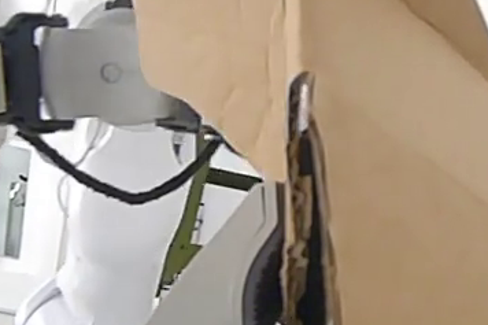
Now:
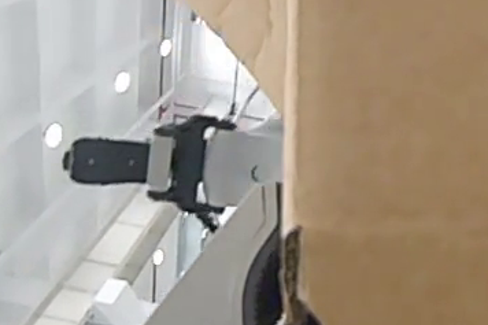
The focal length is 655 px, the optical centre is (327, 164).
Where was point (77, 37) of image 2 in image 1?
out of view
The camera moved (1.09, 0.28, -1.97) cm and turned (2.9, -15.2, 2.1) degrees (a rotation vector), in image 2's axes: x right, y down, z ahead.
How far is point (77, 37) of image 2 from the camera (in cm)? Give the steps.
Same point in image 1: out of view, so can't triangulate
Estimated depth ≈ 610.6 cm
